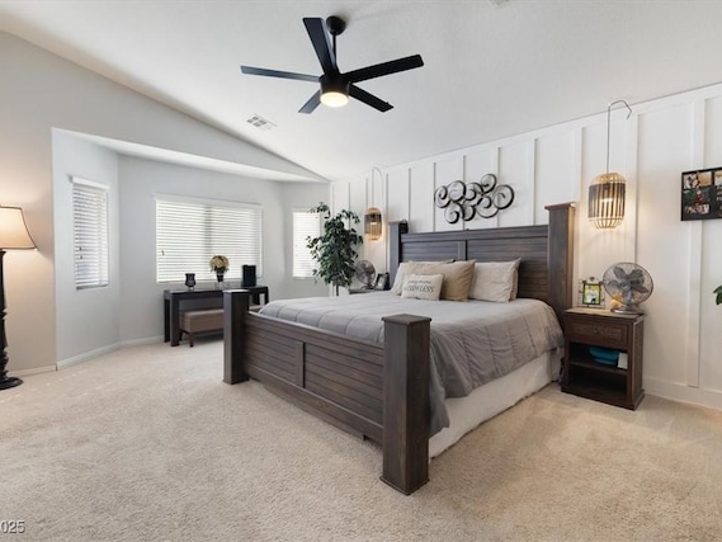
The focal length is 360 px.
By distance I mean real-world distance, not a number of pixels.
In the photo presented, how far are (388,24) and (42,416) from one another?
384 centimetres

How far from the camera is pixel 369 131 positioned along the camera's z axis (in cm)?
418

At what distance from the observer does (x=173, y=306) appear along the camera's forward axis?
4.69m

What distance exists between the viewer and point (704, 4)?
213cm

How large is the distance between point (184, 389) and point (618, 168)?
171 inches

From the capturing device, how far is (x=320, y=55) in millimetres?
2204

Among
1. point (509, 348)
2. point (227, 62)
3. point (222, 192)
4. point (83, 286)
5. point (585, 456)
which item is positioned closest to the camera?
point (585, 456)

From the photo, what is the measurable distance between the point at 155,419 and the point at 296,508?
1.49 meters

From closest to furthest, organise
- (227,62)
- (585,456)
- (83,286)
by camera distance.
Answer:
(585,456), (227,62), (83,286)

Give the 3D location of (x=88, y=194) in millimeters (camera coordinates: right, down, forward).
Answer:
(-3237, -904, 4197)

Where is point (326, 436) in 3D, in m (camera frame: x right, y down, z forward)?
(-0.23, 1.09, 2.34)

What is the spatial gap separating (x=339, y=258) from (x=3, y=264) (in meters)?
3.62

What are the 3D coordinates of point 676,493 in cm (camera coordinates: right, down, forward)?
(156, 109, 176)

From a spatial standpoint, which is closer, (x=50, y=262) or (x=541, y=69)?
(x=541, y=69)

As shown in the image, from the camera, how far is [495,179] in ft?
13.0

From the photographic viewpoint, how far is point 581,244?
3414 millimetres

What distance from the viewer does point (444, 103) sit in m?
3.45

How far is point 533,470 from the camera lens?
195 cm

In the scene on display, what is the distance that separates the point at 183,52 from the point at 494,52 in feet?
8.95

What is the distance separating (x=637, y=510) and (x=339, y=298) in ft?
8.25

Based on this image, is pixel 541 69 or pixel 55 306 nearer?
pixel 541 69

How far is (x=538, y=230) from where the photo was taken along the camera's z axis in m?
3.59

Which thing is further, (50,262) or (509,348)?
(50,262)
